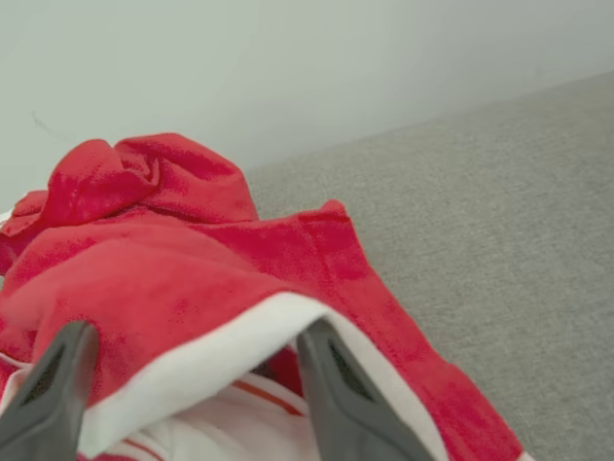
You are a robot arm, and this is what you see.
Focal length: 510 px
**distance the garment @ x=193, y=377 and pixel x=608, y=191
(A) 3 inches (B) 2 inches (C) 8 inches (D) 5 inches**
(C)

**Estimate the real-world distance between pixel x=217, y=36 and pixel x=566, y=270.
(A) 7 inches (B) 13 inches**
(B)

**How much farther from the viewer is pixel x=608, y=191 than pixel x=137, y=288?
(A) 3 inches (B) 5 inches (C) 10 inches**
(B)

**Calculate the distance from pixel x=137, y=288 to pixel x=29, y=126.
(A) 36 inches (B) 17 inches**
(B)

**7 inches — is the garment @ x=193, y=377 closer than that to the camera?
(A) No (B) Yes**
(B)

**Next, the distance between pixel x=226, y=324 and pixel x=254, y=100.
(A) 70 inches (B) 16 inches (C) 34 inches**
(B)

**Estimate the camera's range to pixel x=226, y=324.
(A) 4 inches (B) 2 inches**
(A)

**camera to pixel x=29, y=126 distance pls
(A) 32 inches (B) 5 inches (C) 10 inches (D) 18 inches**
(D)

